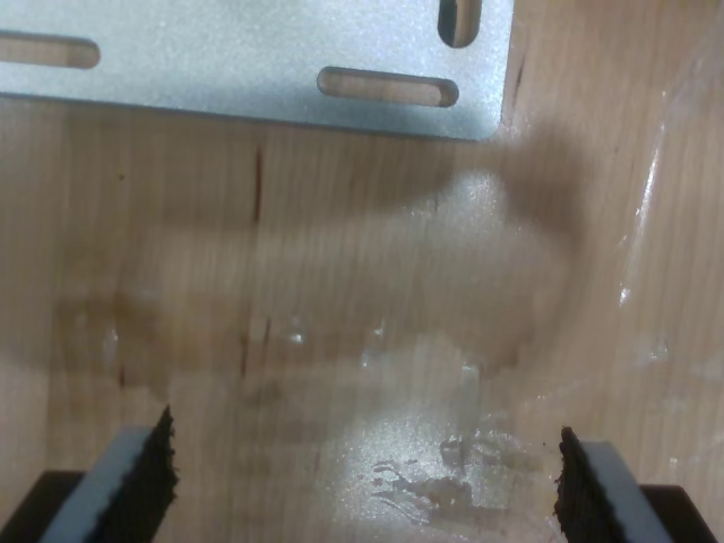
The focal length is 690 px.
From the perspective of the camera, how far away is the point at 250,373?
0.164 meters

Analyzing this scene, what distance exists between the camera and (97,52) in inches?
5.78

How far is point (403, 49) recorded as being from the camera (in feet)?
0.501

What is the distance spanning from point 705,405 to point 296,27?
13.9cm

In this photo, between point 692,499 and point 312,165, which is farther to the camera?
point 692,499

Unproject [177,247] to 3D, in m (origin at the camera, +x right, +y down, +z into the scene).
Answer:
(-0.044, -0.005, 0.158)

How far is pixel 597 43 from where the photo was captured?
16.4 centimetres

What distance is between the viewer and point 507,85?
0.534 feet

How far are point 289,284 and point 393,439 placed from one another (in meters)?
0.047

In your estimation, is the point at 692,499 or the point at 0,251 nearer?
the point at 0,251

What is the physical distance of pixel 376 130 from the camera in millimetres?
155

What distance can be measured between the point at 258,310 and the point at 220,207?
0.026 meters

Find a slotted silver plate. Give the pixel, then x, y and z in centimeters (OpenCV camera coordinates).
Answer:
(261, 58), at (-2.3, -4.5, 14.9)

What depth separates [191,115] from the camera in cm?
15.3

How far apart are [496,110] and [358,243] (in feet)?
0.144

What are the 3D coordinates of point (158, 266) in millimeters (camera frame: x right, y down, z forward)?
(-48, -1, 158)

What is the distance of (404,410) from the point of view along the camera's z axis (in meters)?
0.170

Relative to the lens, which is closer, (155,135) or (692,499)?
(155,135)
